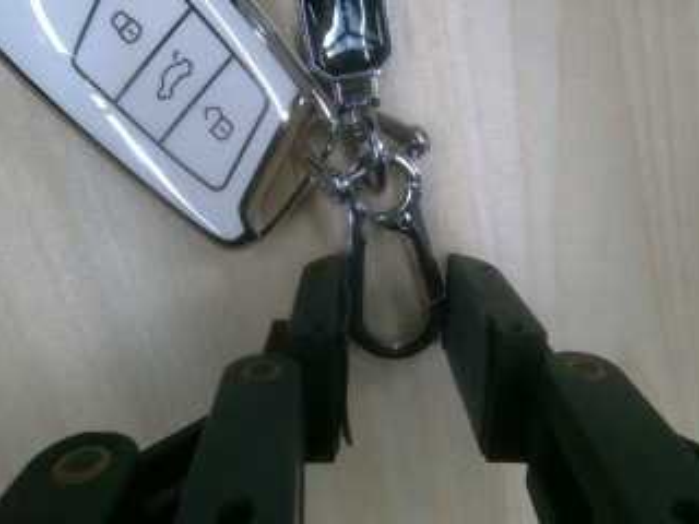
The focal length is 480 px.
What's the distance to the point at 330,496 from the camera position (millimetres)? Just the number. 131
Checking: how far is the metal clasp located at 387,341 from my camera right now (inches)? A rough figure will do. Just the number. 5
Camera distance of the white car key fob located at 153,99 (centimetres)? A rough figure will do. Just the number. 8
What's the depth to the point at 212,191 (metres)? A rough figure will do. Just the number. 0.09
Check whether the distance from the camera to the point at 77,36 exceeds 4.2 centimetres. yes
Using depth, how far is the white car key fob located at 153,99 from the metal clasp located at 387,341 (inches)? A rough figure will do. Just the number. 3
